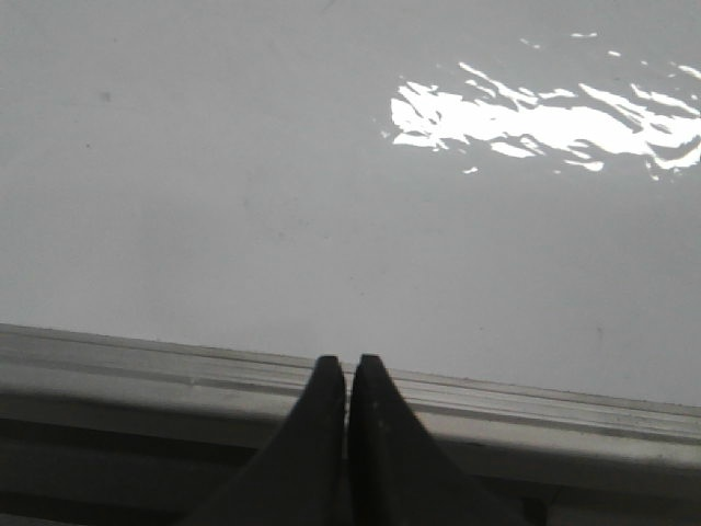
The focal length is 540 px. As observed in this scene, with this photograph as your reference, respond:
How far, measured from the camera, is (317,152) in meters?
0.174

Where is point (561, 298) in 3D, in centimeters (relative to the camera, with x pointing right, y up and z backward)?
(6.3, -1.7, -16.3)

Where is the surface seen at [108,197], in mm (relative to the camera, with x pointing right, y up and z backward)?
(-76, 14, -172)

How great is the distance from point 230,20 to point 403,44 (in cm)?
6.0

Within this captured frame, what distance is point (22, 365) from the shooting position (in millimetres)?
154

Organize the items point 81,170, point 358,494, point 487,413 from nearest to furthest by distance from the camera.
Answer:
point 358,494 < point 487,413 < point 81,170

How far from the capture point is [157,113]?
0.180m

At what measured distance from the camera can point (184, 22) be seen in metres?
0.188

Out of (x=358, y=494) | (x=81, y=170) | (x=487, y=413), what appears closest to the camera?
(x=358, y=494)

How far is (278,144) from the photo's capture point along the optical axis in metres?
0.175

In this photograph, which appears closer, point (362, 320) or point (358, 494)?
point (358, 494)

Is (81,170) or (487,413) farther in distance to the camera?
(81,170)

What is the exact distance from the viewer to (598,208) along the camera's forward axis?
0.171m

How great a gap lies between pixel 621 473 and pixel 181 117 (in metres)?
0.171

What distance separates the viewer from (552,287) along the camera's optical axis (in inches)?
6.46

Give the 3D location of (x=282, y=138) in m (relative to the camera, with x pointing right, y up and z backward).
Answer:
(-0.022, 0.033, -0.176)

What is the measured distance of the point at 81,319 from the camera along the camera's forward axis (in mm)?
159

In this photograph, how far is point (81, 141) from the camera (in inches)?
7.01

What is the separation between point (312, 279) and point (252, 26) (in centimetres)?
9.1

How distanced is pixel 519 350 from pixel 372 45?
109mm

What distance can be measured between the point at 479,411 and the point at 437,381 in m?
0.014

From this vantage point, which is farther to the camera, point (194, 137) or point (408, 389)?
point (194, 137)

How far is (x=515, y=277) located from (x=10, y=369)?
148mm
